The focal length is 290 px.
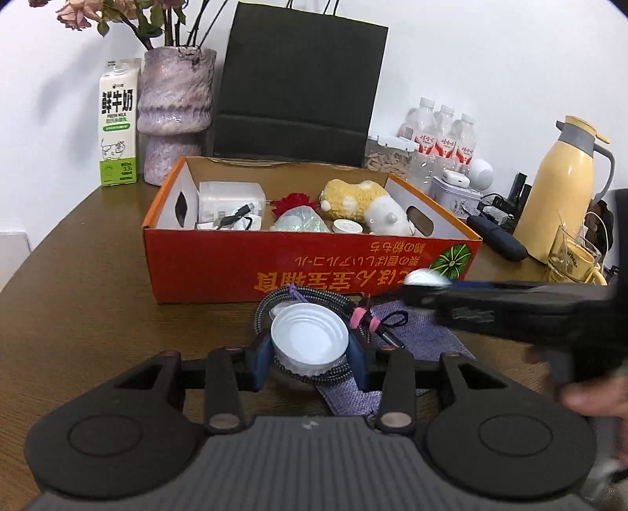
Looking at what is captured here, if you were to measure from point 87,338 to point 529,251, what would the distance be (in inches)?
27.02

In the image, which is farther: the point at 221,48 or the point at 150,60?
the point at 221,48

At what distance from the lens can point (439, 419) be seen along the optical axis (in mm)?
57

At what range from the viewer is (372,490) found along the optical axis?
0.128 ft

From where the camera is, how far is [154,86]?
343 millimetres

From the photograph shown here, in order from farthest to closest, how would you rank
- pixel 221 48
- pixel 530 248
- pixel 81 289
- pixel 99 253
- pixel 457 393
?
pixel 530 248 → pixel 221 48 → pixel 99 253 → pixel 81 289 → pixel 457 393

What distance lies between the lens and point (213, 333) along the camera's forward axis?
210 millimetres

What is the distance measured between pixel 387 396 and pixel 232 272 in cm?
17.3

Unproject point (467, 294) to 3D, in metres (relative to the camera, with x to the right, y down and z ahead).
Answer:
(0.085, 0.017, 0.144)

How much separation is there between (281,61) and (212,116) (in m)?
0.150

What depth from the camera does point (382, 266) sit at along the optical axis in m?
0.257

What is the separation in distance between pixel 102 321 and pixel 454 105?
741mm

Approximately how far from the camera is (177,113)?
1.232 ft

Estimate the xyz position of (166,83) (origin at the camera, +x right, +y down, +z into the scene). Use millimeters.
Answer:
(-220, -271, 343)

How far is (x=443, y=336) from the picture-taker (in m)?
0.240

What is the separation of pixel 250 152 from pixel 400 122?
33.9 centimetres

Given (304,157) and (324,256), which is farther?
(304,157)

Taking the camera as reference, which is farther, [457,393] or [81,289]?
[81,289]

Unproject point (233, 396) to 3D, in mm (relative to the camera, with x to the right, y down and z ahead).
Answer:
(-21, 35, 70)

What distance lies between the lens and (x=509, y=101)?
0.550m

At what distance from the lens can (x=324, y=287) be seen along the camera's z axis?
0.255 m

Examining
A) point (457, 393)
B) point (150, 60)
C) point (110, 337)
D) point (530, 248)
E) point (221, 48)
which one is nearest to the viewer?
point (457, 393)

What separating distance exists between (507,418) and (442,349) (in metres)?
0.192
